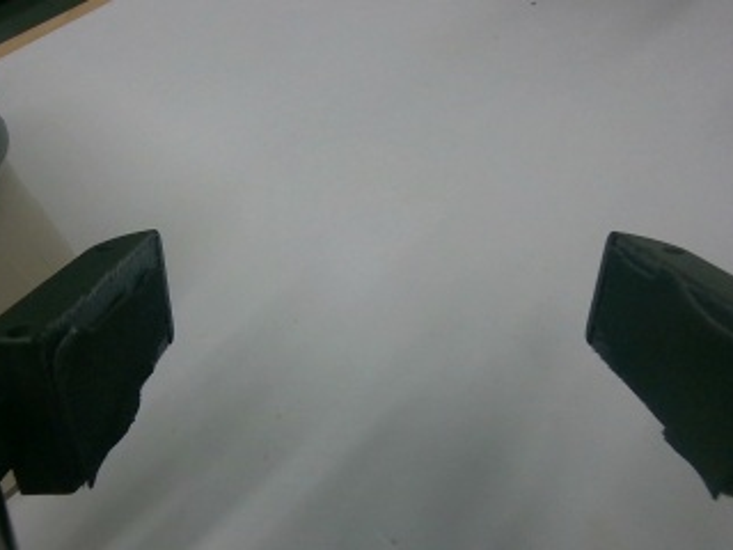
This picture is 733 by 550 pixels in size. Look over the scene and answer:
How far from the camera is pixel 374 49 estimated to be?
0.260 metres

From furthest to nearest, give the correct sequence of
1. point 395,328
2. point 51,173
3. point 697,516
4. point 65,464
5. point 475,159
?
point 51,173 → point 475,159 → point 395,328 → point 697,516 → point 65,464

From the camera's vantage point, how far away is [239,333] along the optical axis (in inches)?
6.18

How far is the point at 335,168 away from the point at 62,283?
0.140 meters

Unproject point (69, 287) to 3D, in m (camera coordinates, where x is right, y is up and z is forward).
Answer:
(-0.044, -0.002, 0.072)

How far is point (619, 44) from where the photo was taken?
22.7cm

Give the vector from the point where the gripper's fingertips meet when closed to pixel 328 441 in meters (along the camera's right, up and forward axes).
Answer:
(-0.010, -0.048, 0.023)

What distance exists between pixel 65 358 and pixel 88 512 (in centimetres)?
8.9

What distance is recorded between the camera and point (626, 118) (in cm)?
19.4

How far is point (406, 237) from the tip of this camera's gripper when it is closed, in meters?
0.067

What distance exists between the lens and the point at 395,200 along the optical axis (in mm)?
185

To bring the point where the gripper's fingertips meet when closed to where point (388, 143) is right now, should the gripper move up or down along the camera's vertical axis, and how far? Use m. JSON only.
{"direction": "up", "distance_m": 0.050}

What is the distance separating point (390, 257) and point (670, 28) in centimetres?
17.7

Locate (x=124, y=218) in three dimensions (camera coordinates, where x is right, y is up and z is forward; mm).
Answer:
(-100, 23, 202)

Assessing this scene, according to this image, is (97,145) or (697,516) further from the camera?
(97,145)

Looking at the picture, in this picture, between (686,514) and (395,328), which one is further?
(395,328)

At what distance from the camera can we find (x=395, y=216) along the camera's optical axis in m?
0.180

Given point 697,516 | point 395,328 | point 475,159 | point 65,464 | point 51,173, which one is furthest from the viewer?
point 51,173

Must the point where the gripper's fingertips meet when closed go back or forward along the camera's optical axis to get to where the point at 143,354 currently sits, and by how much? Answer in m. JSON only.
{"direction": "back", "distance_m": 0.024}

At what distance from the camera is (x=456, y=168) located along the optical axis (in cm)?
19.1

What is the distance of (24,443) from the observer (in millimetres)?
63

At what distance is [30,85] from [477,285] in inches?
12.11

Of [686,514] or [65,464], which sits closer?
[65,464]

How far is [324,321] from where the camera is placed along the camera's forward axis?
155mm

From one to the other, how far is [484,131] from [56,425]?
0.182 meters

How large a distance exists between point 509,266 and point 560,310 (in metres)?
0.021

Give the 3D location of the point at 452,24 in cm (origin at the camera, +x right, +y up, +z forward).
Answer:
(4.5, 13.2, 26.3)
